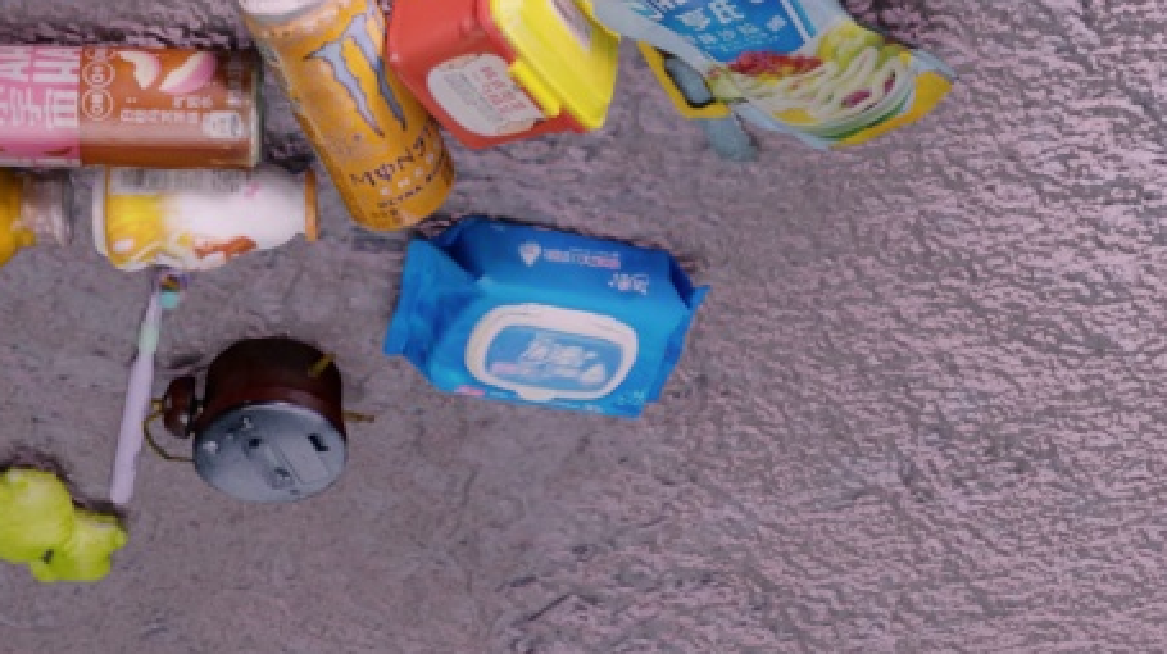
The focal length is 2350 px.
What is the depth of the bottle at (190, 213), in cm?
114.8
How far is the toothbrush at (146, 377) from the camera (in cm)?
127.5
